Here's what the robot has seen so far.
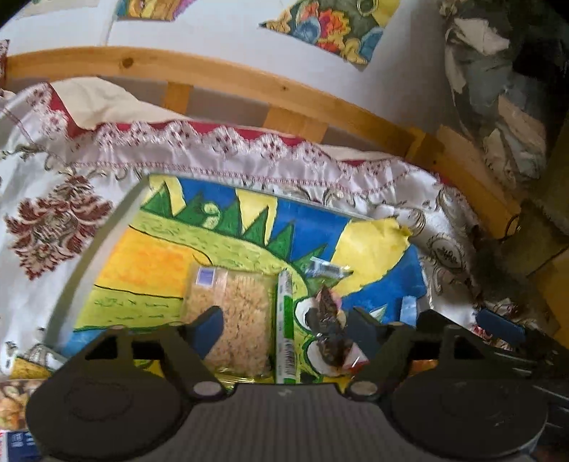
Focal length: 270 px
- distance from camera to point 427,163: 528 mm
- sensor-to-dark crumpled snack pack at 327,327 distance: 242 mm
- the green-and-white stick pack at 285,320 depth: 223 mm
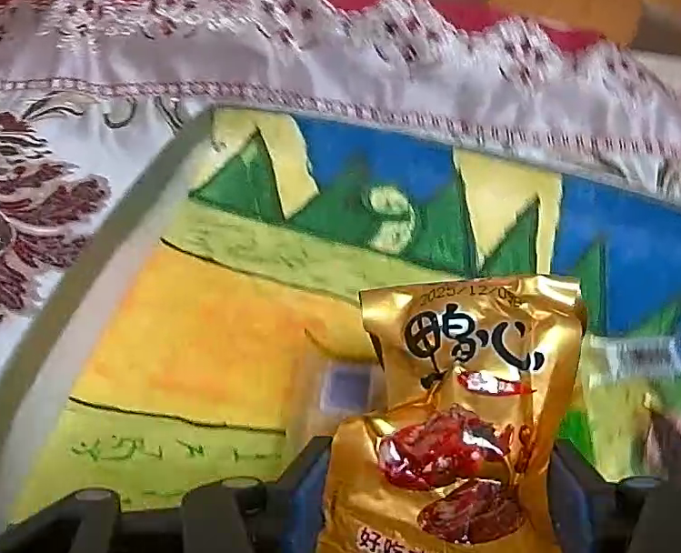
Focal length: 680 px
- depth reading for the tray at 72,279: 221 mm
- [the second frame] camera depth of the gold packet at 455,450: 138 mm
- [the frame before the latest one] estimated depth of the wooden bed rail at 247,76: 398 mm
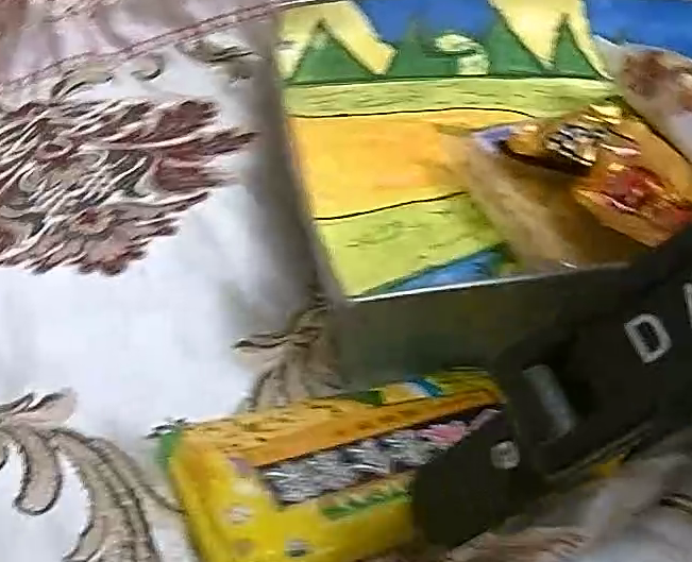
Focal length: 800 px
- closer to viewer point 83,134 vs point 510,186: point 510,186
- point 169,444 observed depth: 198 mm
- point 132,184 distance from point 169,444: 150 mm
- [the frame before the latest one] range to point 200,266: 274 mm
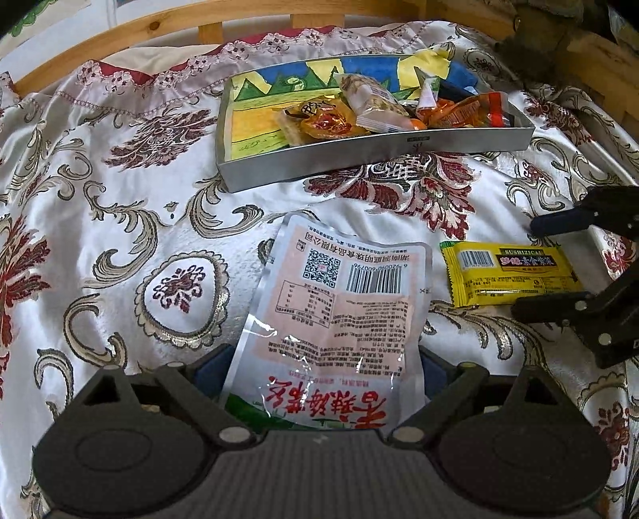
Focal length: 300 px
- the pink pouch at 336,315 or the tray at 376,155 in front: the pink pouch
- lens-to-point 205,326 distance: 138 mm
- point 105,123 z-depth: 328 mm
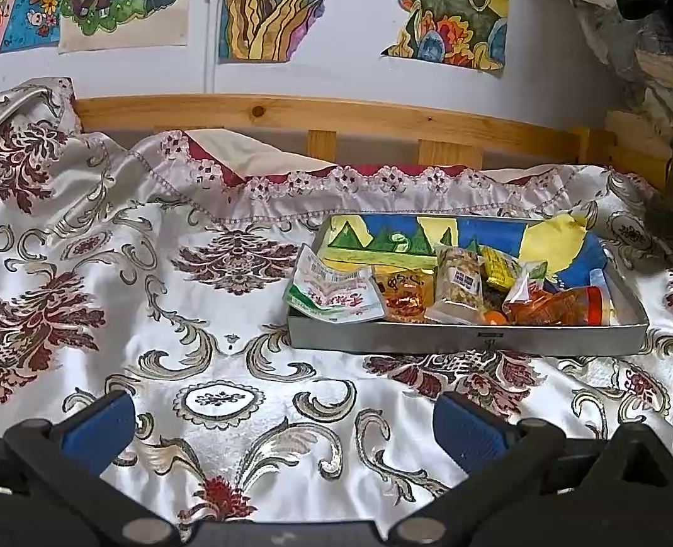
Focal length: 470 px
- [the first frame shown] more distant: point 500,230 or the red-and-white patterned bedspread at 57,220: point 500,230
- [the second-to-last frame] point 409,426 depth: 62 mm
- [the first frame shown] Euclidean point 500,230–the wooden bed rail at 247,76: 503 mm
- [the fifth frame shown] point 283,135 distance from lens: 737 mm
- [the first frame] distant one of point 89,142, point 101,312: point 89,142
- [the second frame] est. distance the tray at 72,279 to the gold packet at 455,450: 148 mm
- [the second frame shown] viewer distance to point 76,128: 344 mm
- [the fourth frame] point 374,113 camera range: 229 mm
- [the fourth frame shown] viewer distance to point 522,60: 269 mm
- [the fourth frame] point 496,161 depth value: 265 mm
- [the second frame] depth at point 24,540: 82 mm
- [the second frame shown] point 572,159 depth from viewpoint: 368 mm
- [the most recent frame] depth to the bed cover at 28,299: 369 mm
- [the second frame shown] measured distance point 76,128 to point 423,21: 200 mm
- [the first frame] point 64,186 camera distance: 287 mm
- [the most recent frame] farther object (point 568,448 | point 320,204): point 320,204
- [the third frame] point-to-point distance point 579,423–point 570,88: 316 mm
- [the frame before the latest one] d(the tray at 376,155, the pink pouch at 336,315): 166 mm
